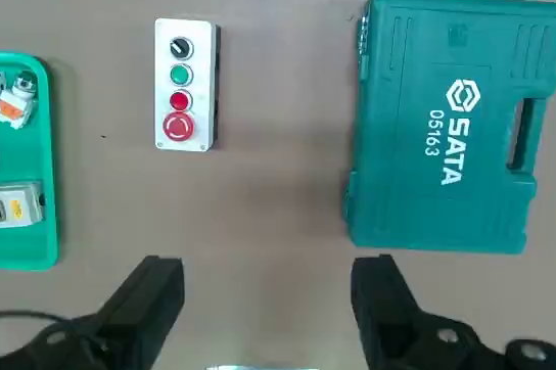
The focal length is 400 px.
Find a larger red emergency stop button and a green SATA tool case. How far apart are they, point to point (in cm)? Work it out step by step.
Larger red emergency stop button: at (177, 124), depth ≈ 50.8 cm
Green SATA tool case: at (457, 71), depth ≈ 50.1 cm
Gap across the image ≈ 36.4 cm
Depth gap = 50.8 − 50.1 = 0.7 cm
Total distance = √(gap across the image² + depth gap²) = √(36.4² + 0.7²) = 36.4 cm
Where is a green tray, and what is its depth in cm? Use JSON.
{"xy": [25, 159], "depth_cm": 59.9}
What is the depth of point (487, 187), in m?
0.535
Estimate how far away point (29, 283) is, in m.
0.649
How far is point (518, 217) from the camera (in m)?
0.544
